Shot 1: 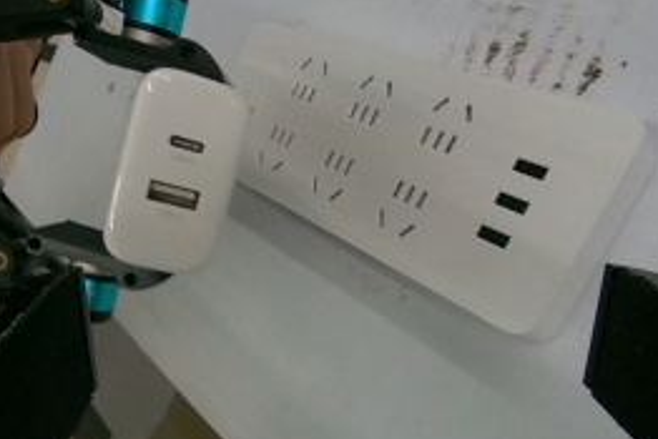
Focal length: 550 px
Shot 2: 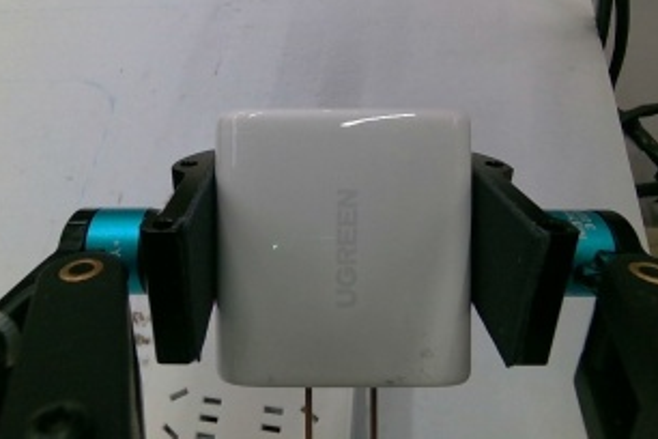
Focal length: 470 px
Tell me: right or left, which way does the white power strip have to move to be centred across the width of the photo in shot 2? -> Right
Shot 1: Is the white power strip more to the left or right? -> Right
